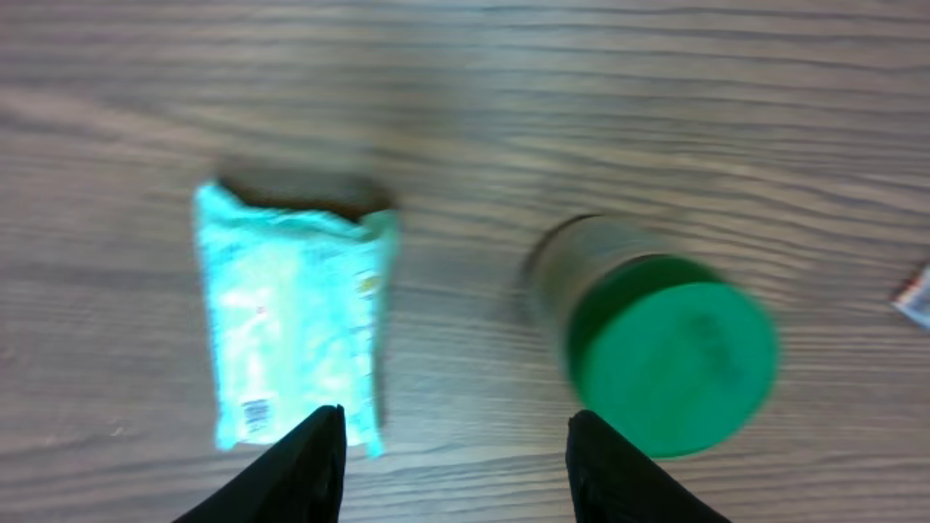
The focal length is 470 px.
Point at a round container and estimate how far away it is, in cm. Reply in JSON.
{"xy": [663, 336], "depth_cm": 14.3}
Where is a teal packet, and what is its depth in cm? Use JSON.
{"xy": [295, 263], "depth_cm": 18.5}
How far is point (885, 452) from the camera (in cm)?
28.4
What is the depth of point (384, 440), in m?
0.249
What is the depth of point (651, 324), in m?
0.141
